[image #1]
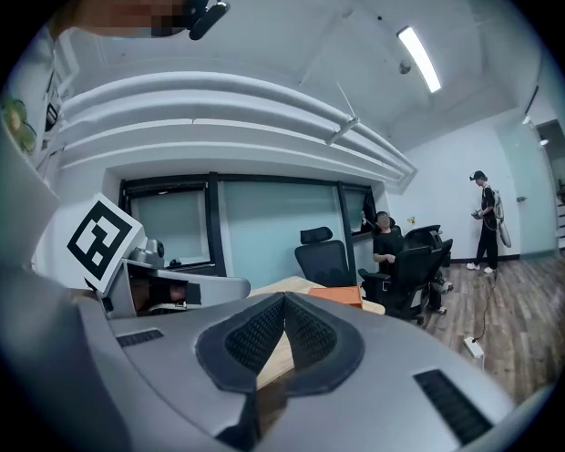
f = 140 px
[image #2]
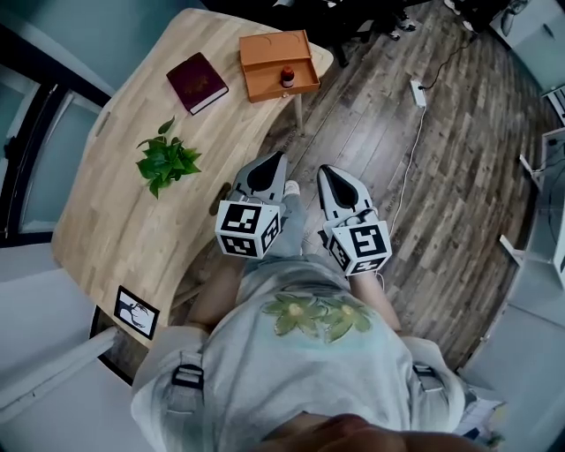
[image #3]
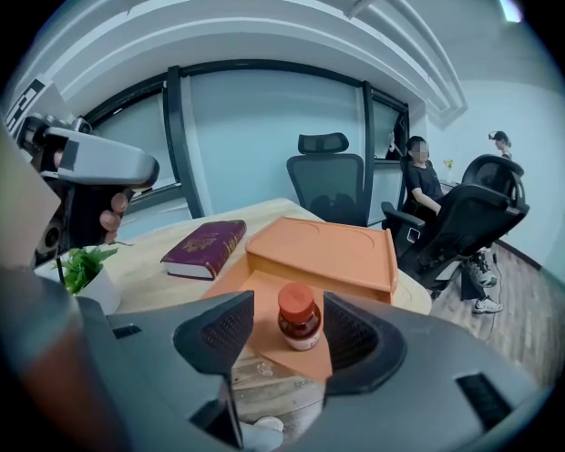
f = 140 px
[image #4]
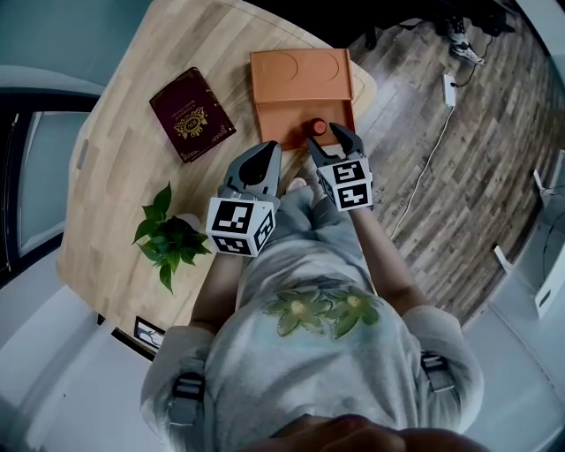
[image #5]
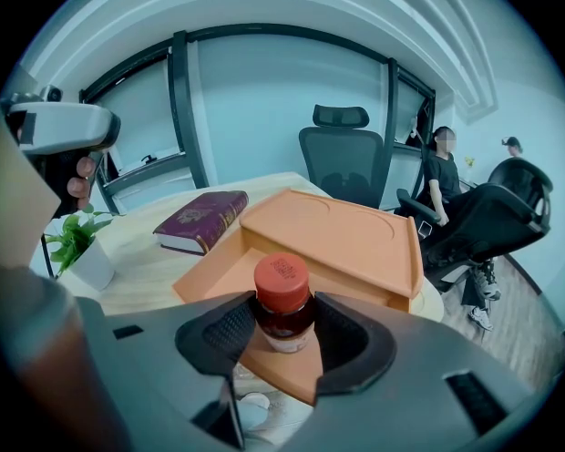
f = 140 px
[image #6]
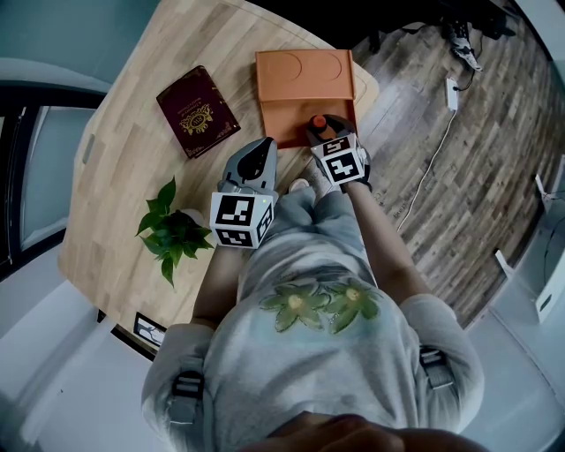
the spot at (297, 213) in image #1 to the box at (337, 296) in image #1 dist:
4.0 ft
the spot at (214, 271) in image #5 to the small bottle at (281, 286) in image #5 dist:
0.5 ft
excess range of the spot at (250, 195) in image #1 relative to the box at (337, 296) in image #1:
3.0 ft
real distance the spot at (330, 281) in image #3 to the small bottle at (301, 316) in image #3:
0.3 ft
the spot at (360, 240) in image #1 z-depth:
6.7 ft
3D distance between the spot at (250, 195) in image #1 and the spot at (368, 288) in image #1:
4.8 ft
